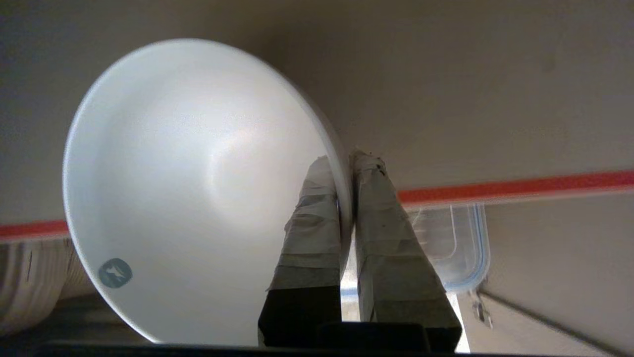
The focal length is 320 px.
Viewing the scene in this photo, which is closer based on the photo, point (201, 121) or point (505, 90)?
point (201, 121)

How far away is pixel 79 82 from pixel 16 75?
50 mm

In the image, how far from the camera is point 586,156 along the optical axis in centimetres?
16.5

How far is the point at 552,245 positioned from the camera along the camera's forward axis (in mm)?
265

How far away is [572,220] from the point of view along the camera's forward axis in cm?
23.7

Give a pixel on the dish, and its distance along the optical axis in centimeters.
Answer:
[198, 188], 16.6 centimeters

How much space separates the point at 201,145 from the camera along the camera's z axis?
160 mm

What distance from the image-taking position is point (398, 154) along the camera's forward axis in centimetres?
17.9

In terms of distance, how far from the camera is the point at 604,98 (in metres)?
0.169

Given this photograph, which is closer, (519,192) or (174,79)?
(174,79)

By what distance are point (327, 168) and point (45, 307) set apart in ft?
1.135

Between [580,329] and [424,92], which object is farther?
[580,329]

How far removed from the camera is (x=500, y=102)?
17.7 cm

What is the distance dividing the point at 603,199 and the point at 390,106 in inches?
6.18

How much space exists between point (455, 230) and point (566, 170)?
7.82 inches

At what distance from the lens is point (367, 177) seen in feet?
0.366

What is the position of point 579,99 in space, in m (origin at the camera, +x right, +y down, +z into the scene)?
(0.142, -0.043, 0.171)

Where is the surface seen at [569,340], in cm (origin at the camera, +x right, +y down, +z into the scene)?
(20.5, 13.1, 25.6)
